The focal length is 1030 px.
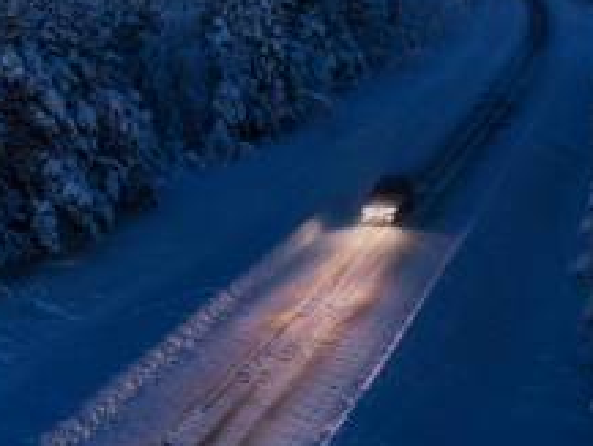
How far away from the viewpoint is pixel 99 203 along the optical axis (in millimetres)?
29011

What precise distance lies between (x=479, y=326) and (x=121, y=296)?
881 centimetres

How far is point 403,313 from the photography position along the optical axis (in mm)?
24556

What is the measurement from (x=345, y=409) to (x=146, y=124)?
14806mm

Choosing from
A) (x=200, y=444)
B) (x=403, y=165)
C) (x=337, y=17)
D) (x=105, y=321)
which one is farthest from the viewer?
(x=337, y=17)

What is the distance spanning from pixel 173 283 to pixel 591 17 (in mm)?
54350

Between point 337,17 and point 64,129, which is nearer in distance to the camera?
point 64,129

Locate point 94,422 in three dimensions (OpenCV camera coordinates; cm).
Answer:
(-360, 365, 1973)

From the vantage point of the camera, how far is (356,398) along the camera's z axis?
20.4 meters

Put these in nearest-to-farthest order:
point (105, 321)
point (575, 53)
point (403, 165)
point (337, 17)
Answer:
1. point (105, 321)
2. point (403, 165)
3. point (337, 17)
4. point (575, 53)

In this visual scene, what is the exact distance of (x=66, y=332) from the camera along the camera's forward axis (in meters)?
24.3

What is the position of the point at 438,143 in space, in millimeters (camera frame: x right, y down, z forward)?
(5507, -3093, 39934)

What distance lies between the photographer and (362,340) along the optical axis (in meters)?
23.1

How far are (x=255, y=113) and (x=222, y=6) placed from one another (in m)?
4.41

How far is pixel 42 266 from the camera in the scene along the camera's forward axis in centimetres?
2817

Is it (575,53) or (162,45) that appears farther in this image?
(575,53)

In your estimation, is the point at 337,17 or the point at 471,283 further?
the point at 337,17

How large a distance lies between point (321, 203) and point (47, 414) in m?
15.4

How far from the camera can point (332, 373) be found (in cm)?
2147

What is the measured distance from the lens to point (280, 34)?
42372 mm

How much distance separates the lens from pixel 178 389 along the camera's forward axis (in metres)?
20.9

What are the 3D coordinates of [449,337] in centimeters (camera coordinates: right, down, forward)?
(348, 262, 2332)

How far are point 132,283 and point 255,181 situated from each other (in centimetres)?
986
